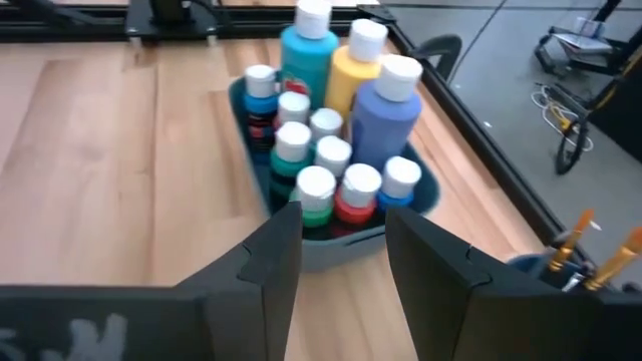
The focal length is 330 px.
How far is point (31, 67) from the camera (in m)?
0.413
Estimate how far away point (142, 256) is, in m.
0.283
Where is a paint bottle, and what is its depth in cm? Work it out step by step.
Position in the image: (331, 150)
Edges: (317, 145), (347, 163)
Size in pixels = √((347 − 317)² + (163 − 145)²) = 35 px
Physical size ≈ 2.7 cm
Depth = focal length × physical size / size in pixels = 330 × 2.7 / 35 = 25.5 cm
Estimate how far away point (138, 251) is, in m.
0.285
